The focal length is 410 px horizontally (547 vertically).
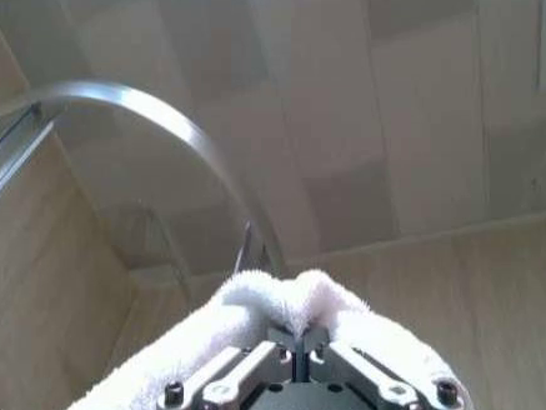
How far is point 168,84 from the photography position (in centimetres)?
116.4

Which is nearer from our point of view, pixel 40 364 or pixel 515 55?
pixel 515 55

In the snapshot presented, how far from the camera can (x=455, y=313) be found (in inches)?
44.10

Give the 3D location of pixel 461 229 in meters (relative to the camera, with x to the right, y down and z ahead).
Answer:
(0.586, 0.057, 1.255)

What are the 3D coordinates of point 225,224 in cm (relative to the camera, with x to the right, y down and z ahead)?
(-15.7, 4.9, 136.4)

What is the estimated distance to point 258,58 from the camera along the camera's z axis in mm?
1093

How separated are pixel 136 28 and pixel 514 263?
1.160m

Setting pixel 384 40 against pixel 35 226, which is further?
pixel 35 226

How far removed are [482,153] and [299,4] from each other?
59.8 centimetres

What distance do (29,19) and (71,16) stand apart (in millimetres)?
131

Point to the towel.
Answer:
(246, 329)

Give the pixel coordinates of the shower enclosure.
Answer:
(140, 116)

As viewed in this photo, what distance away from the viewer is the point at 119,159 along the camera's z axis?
1313mm

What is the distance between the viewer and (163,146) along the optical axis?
1.258 meters

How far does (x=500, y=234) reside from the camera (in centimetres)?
121.6

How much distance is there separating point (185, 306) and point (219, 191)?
14.11 inches

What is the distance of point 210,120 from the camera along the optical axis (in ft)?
3.912

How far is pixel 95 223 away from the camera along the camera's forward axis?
1.431m
